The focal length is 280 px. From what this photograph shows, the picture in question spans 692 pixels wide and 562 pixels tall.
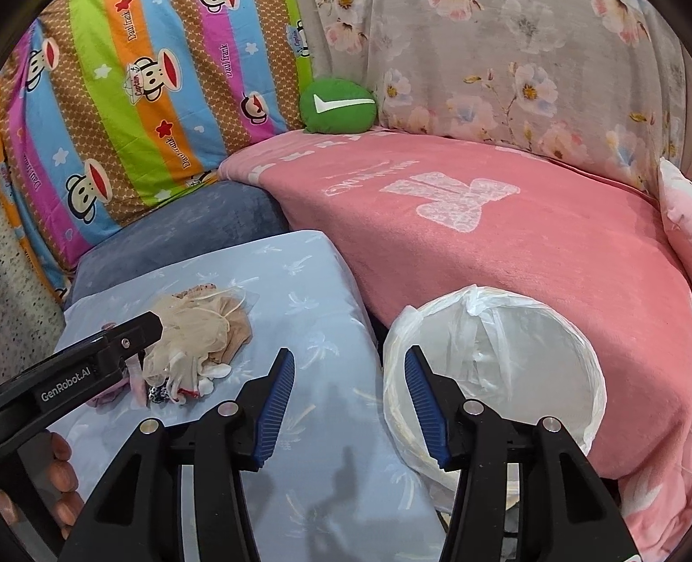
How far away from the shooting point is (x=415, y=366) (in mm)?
106

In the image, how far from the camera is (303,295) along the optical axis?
376mm

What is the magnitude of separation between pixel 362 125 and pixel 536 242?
1.01m

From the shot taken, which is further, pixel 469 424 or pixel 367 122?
pixel 367 122

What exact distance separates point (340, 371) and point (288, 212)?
1.796 ft

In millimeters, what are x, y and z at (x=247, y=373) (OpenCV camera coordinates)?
(-110, 102, 282)

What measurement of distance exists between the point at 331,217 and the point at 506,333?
1.279 ft

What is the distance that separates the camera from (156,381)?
0.762 ft

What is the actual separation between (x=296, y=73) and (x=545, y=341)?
133.1cm

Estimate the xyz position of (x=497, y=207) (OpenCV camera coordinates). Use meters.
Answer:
(0.272, -0.135, 0.436)

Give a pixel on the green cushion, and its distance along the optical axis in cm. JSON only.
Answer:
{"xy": [339, 106], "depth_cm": 105.1}

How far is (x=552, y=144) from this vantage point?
62.2 cm

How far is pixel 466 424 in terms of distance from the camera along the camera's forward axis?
0.07m

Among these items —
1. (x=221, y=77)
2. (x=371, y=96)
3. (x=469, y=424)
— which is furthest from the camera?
(x=371, y=96)

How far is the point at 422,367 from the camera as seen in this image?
0.10 m

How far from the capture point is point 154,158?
75.0cm

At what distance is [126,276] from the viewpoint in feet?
1.81

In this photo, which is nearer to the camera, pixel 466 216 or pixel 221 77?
pixel 466 216

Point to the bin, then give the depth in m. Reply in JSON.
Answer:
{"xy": [496, 368], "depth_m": 0.357}
